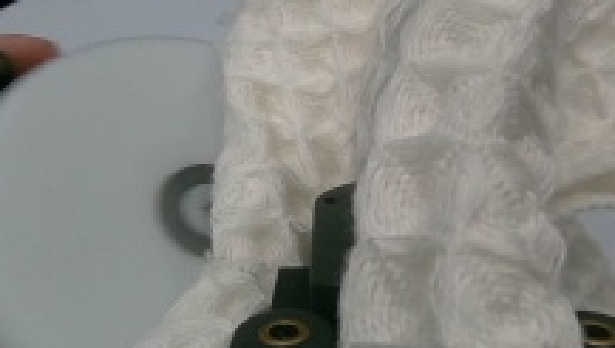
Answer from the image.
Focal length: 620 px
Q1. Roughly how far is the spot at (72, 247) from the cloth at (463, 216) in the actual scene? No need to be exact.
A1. 4 inches

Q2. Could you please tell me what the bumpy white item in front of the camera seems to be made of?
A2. Soft woven or knitted fabric.

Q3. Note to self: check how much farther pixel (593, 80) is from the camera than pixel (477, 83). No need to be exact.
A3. 1 inch

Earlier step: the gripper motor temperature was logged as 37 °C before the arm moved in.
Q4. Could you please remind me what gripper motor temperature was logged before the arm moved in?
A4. The gripper motor temperature was logged as 37 °C.

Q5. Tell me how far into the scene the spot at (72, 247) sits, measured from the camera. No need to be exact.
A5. 5 inches

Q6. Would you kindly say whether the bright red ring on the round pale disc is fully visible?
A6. The ring is grey, not red, and it's partly hidden.

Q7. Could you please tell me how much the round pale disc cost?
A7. Sorry, the photo can't show its price.

